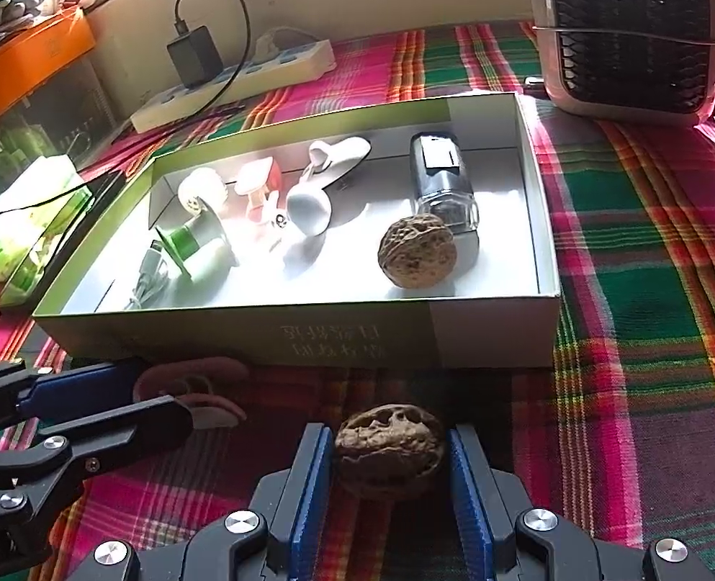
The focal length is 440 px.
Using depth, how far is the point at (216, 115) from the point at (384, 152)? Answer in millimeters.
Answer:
258 millimeters
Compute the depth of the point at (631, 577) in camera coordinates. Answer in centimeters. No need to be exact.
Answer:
6 centimeters
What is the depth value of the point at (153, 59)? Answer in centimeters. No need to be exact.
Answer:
54 centimeters
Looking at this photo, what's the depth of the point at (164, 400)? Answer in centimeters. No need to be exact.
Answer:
13 centimeters
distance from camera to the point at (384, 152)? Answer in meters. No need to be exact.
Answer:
0.25 meters
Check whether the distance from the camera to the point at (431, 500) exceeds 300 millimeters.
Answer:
No
